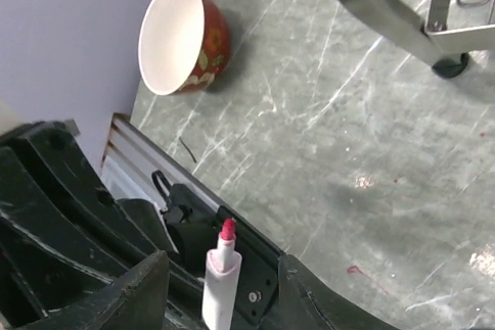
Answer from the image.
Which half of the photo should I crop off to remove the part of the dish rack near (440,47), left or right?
Right.
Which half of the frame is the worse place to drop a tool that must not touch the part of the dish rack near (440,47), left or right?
Right.
